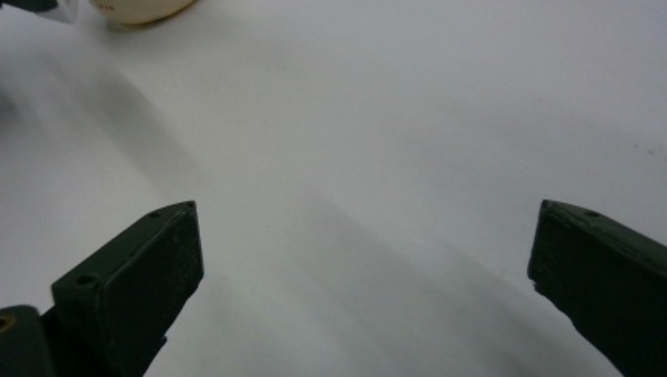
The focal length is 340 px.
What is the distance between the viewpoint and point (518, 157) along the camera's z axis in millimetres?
145

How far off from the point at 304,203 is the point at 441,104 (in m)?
0.083

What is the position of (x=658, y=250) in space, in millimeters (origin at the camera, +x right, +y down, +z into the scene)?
(61, 12, 64)

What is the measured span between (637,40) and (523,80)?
0.058 meters

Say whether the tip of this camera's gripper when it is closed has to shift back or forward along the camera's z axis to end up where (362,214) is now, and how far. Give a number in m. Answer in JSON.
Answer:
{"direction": "forward", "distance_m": 0.032}

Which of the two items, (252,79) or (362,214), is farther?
(252,79)

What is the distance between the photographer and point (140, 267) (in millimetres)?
67

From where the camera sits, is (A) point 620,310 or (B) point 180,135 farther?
(B) point 180,135

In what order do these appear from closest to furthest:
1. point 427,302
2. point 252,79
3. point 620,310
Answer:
1. point 620,310
2. point 427,302
3. point 252,79

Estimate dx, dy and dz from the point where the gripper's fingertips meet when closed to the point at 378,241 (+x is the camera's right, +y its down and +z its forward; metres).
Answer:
(0.009, 0.015, 0.025)

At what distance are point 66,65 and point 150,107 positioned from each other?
0.112 metres

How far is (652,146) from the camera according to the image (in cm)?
13.6

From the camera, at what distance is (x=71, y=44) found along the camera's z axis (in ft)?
0.906

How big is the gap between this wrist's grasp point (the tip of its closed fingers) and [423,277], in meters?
0.039

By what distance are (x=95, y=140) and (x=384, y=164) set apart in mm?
176

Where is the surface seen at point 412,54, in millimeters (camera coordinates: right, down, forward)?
(45, -75, 191)

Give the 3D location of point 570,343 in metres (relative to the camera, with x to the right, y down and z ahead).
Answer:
(0.075, 0.049, 0.107)

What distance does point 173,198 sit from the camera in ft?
0.556

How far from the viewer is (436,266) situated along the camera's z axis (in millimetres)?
128

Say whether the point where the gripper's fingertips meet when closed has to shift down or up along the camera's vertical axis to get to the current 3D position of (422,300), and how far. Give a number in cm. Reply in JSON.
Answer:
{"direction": "down", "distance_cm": 3.4}

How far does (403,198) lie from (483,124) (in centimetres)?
5.3

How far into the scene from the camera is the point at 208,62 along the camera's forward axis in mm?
225

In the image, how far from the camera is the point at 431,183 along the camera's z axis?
0.146 meters

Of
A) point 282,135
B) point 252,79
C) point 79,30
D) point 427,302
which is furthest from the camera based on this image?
point 79,30

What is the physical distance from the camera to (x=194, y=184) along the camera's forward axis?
0.562ft

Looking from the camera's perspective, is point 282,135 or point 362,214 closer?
point 362,214

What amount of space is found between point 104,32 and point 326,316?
295 mm
